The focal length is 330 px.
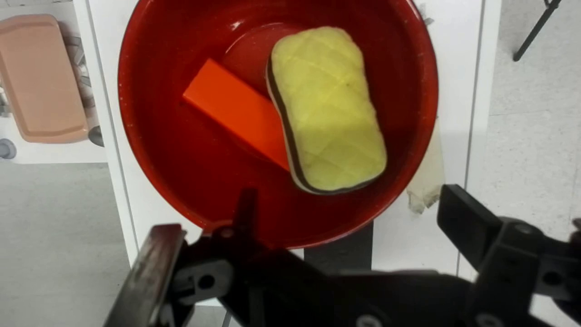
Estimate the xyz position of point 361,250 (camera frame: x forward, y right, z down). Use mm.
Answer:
(241, 52, 63)

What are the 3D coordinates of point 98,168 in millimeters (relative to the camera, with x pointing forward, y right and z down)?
(1213, -695, 20)

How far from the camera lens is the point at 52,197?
127.2 cm

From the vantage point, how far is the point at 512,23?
892mm

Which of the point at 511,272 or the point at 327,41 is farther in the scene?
the point at 327,41

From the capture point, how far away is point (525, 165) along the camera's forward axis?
3.298 ft

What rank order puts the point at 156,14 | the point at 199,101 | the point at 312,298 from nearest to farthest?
the point at 312,298
the point at 156,14
the point at 199,101

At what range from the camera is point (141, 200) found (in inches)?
9.88

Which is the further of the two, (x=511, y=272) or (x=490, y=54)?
(x=490, y=54)

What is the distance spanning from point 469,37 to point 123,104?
0.194 m

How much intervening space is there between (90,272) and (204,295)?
4.962ft

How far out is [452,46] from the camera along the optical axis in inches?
7.54

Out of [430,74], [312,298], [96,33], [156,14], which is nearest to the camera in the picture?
[312,298]

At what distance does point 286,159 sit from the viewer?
7.88 inches

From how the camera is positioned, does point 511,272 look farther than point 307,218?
No

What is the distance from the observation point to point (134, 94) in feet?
0.584

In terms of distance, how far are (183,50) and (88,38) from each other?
0.077 meters

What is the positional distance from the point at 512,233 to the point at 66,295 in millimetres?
1727

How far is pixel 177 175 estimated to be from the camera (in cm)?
19.5

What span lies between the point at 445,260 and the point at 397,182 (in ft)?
0.325

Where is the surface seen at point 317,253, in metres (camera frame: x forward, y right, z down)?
(0.247, 0.021, 0.067)

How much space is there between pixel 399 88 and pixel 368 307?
123mm

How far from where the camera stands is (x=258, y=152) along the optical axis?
224 millimetres
